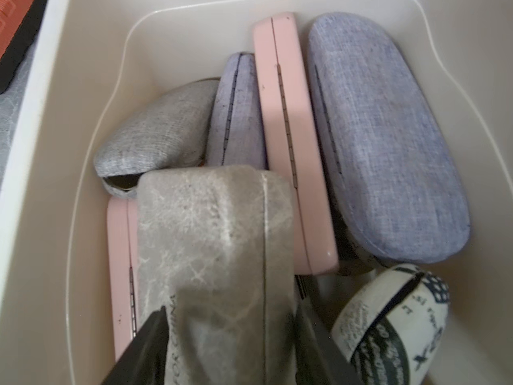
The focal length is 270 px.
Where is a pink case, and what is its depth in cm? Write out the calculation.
Position in the image: (286, 106)
Edge pixels: (269, 18), (315, 274)
Size in the image = √((315 − 269)² + (274 − 18)²) = 260 px
True size ≈ 15.6 cm
Distance from the camera = focal length × true size / size in the image = 270 × 15.6 / 260 = 16.2 cm
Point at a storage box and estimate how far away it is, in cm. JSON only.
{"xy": [157, 0], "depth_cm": 19.0}
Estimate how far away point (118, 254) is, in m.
0.157
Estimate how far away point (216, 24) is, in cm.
20.7
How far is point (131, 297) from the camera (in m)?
0.152
